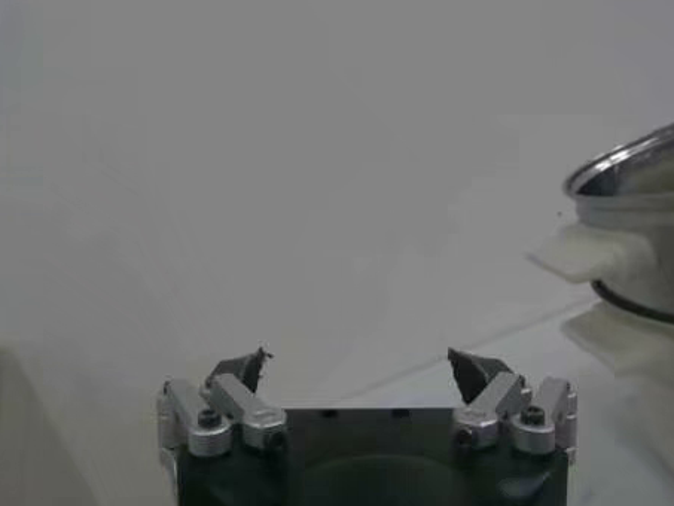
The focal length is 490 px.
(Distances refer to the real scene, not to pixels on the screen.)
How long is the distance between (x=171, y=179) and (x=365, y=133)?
0.250 metres

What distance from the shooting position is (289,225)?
0.632 metres

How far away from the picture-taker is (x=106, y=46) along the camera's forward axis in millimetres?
579

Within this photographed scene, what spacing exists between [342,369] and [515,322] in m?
0.246

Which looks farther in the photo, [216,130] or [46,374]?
[46,374]

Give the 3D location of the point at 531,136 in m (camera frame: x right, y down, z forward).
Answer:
(0.250, -0.150, 0.627)

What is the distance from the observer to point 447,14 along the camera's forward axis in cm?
59.1

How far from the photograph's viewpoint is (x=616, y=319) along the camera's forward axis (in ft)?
1.033

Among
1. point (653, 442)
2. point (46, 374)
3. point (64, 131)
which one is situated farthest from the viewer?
point (46, 374)

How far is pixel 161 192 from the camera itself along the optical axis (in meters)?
0.615

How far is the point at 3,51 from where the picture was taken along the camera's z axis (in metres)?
0.574

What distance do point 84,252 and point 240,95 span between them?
28.4cm

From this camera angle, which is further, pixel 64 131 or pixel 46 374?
pixel 46 374

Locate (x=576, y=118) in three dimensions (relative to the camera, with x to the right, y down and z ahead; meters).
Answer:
(0.306, -0.172, 0.625)

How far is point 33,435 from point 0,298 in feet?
0.658

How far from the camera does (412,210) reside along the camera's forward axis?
63.7 centimetres

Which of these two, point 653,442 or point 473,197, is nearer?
point 653,442

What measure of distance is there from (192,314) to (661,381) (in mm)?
524

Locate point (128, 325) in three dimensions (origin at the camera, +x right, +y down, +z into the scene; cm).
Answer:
(-27.8, 9.6, 64.8)

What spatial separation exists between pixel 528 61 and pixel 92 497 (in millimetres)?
843

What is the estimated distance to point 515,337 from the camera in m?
0.654

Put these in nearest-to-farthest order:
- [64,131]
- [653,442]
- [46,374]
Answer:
[653,442] → [64,131] → [46,374]

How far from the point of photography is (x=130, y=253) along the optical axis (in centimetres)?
62.9
